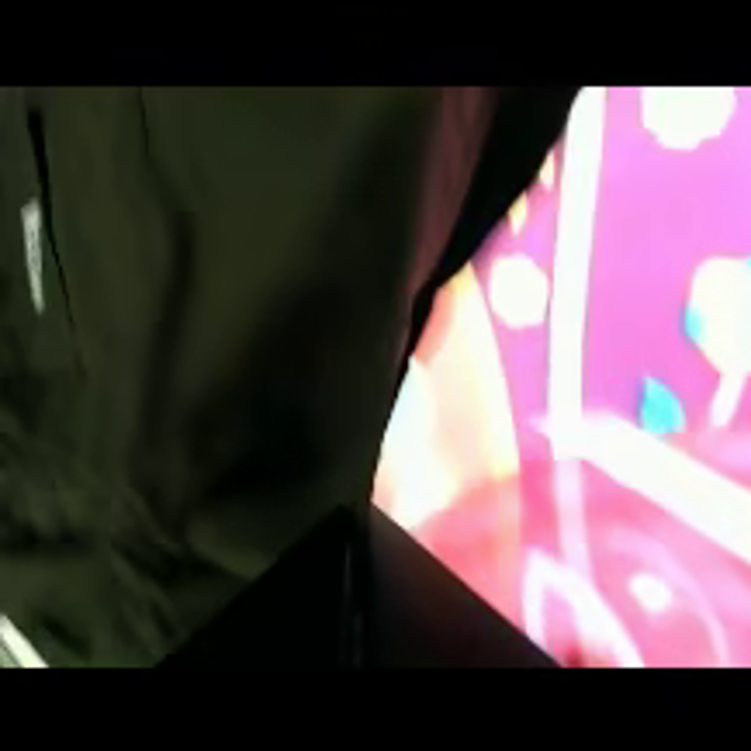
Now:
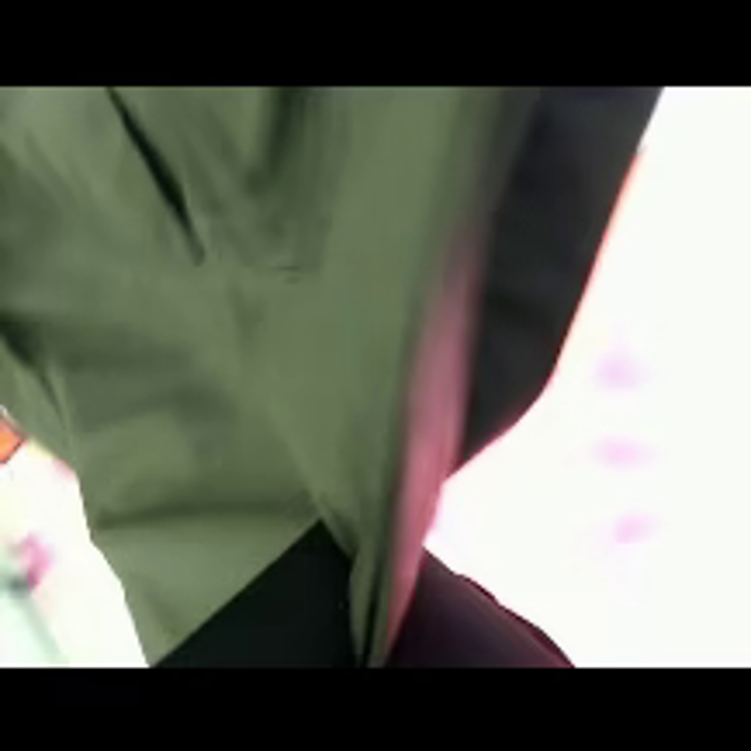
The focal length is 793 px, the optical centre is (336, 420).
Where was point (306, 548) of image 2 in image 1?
on the gripper
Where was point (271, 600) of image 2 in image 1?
on the gripper
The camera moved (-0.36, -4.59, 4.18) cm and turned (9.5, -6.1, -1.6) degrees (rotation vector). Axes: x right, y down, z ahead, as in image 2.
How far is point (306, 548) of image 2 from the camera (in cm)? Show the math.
Same point in image 1: it moves with the camera, so can't triangulate
Estimated depth ≈ 16.4 cm
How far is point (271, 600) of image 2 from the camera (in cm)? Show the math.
Same point in image 1: it moves with the camera, so can't triangulate
Estimated depth ≈ 14.0 cm
